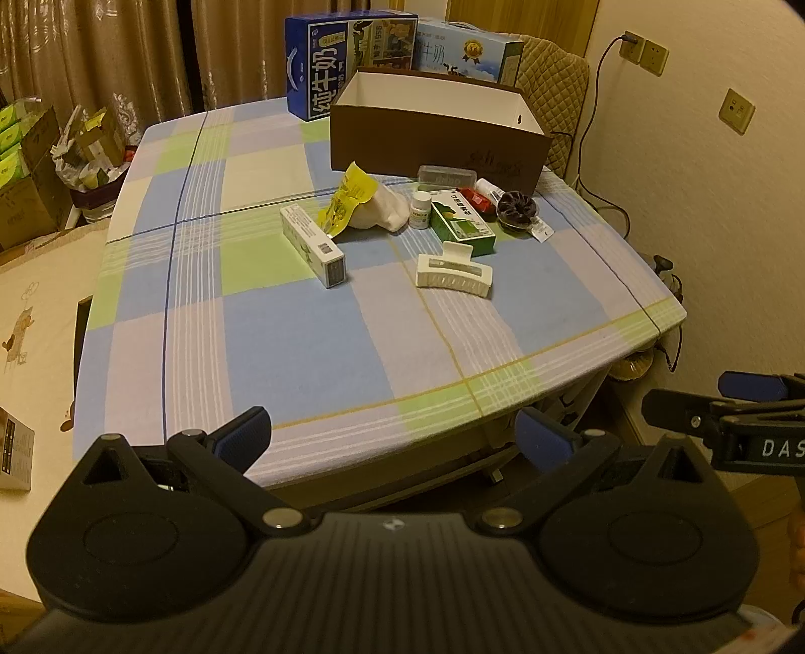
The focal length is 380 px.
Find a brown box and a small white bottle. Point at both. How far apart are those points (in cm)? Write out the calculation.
Brown box: pixel (392, 121), depth: about 49.9 cm
Small white bottle: pixel (420, 205), depth: about 47.1 cm
Difference across the image: about 14.8 cm
Depth difference = 49.9 - 47.1 = 2.8 cm
Distance = sqrt(difference across the image^2 + depth difference^2) = sqrt(14.8^2 + 2.8^2) = 15.1 cm
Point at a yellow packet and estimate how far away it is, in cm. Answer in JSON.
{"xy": [356, 189], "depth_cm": 43.7}
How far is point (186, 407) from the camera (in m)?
0.31
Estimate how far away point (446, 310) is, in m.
0.41
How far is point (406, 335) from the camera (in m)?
0.38
